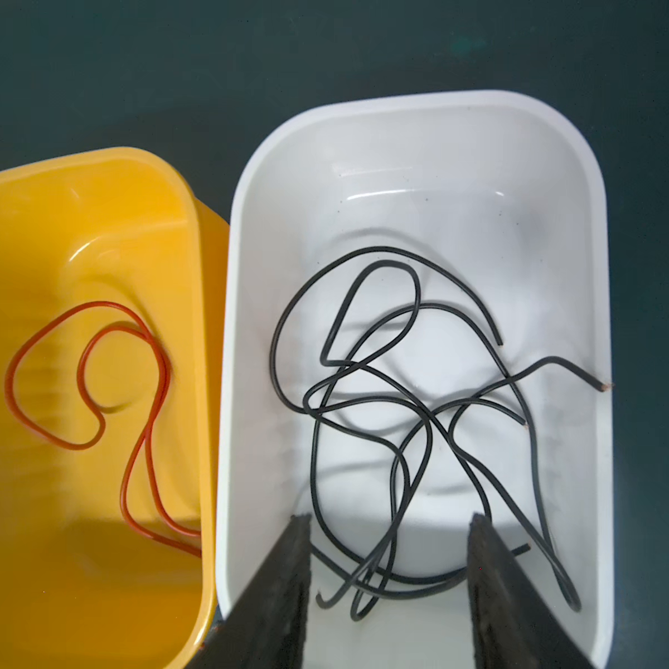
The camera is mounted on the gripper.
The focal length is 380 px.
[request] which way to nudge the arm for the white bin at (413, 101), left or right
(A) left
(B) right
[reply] B
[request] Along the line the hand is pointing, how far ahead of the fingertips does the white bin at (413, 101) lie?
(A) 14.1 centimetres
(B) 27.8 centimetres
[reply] A
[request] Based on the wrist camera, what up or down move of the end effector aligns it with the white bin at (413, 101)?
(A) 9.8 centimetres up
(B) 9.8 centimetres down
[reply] A
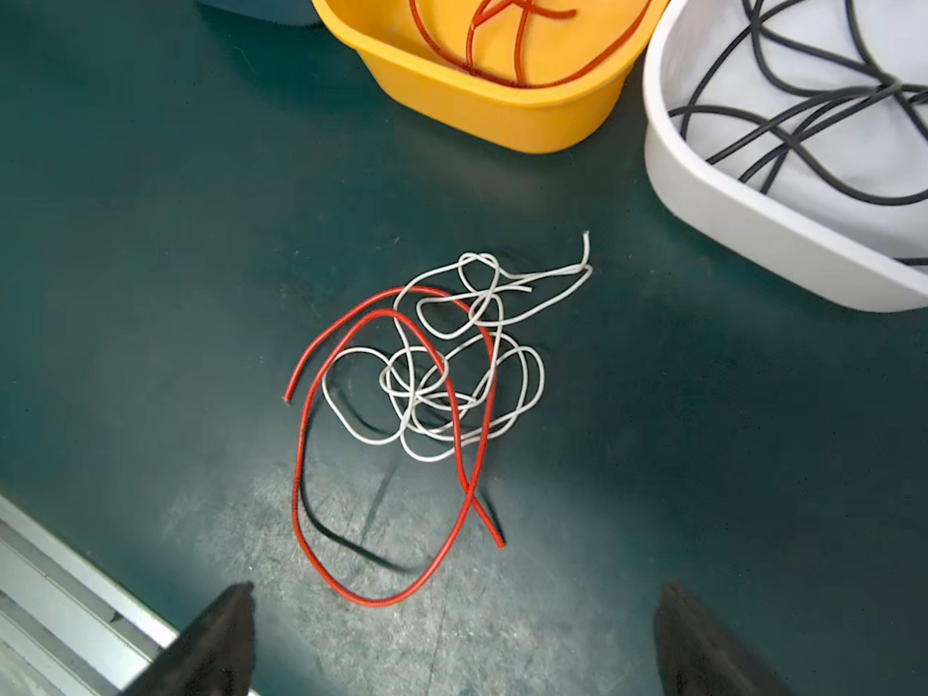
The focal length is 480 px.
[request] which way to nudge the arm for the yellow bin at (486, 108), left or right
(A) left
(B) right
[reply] B
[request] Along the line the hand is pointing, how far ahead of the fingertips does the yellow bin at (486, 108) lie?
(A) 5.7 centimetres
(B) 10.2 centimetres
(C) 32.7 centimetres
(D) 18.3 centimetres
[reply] D
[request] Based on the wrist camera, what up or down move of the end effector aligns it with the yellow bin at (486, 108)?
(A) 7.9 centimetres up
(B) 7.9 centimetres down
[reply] A
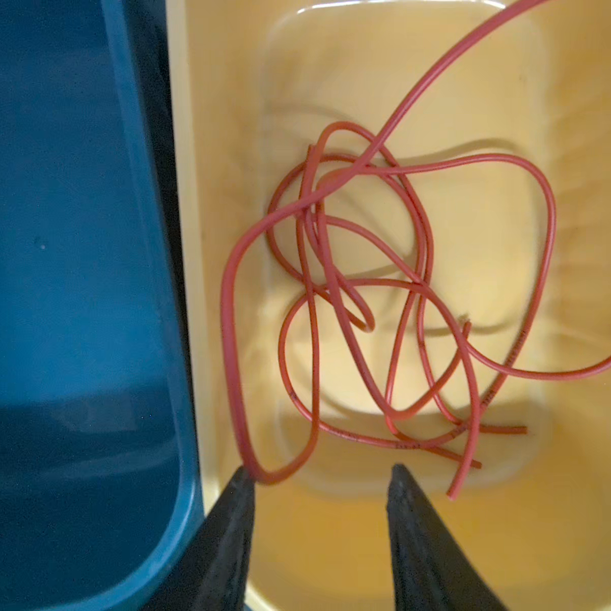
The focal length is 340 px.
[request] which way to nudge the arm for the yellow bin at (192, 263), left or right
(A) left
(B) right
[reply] A
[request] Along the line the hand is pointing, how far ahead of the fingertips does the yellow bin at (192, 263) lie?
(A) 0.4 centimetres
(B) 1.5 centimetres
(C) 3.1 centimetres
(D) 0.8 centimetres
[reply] C
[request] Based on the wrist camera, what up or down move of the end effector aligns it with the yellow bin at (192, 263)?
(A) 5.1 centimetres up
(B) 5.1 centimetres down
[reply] A
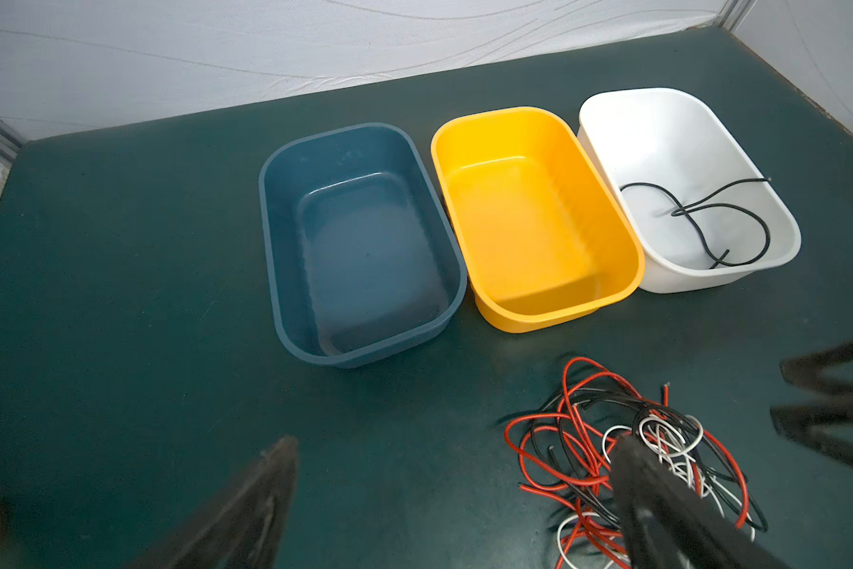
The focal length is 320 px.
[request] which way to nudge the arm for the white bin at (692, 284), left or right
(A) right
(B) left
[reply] A
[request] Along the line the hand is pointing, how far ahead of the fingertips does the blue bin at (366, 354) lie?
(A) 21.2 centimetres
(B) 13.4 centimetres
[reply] B
